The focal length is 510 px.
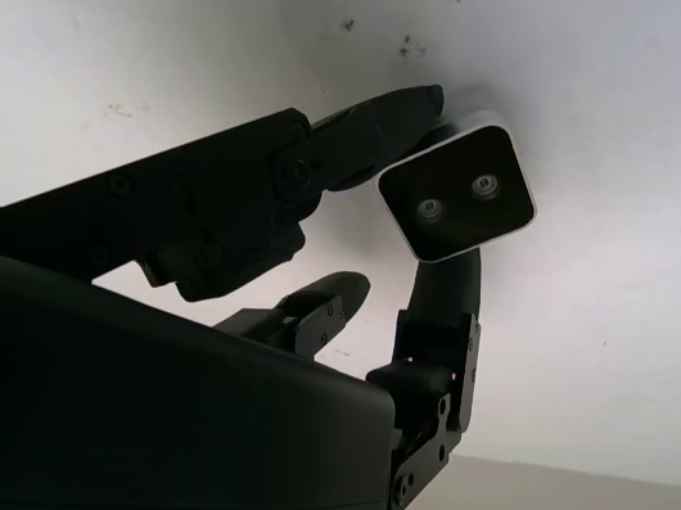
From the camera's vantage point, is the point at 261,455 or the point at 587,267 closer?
the point at 261,455

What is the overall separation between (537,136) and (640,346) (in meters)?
0.184

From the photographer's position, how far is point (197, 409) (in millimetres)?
62

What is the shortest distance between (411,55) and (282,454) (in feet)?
0.426

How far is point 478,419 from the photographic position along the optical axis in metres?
0.458

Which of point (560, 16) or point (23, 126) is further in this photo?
point (23, 126)

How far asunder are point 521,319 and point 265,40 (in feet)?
0.682

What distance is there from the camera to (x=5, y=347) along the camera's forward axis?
4.8 cm

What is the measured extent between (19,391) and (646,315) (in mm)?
289

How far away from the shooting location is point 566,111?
16.5 centimetres

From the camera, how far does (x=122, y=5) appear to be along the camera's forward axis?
0.162 meters

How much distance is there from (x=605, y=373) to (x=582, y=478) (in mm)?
324

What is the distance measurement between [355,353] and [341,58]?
240mm

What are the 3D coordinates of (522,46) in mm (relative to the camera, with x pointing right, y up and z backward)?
(54, 62, -149)

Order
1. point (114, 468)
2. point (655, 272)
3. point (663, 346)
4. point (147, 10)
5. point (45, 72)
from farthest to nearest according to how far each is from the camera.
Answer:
point (663, 346)
point (655, 272)
point (45, 72)
point (147, 10)
point (114, 468)

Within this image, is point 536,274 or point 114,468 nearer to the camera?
point 114,468

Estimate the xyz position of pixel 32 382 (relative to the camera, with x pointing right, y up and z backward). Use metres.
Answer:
(-0.030, -0.012, -0.050)

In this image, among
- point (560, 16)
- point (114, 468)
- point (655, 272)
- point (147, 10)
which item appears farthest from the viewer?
point (655, 272)

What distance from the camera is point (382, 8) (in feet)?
0.484

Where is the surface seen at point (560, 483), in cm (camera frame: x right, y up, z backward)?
(26.3, -27.3, -58.6)

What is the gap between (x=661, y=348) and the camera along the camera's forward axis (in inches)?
11.38

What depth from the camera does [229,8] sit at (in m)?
0.156

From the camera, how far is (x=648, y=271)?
0.230 metres
